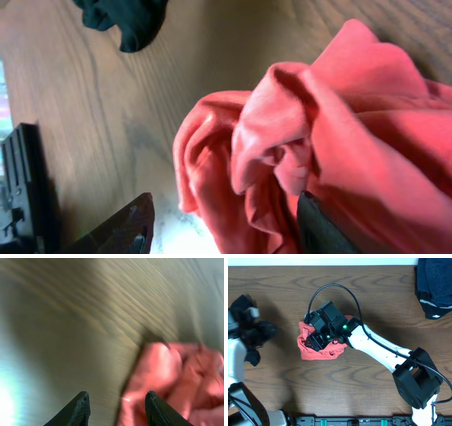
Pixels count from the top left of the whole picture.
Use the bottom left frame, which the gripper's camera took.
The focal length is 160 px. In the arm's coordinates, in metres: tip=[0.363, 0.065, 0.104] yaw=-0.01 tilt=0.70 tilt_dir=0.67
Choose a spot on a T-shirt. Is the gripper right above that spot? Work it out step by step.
T-shirt: at (188, 382)
Spot straight below the gripper: (66, 367)
Offset right in the image: about 0.163 m
Offset up in the image: about -0.028 m
Image right, in the arm's axes = (cos(yaw), sin(yaw)) = (cos(-0.01), sin(-0.01)) = (1.000, -0.010)
Image up, in the arm's axes = (-sin(yaw), cos(yaw)) = (0.010, 1.000)
Move = offset right * image right + offset up * image up = 0.163 * (1.000, -0.010) + (-0.028) * (0.010, 1.000) = (0.163, -0.030) m
Target = tip + move = (0.363, 0.065) + (0.163, -0.030) = (0.526, 0.035) m
Length of the move = sqrt(0.163^2 + (-0.030)^2) = 0.166 m
Lined up (within 0.02 m)? 0.166 >= 0.02, so no
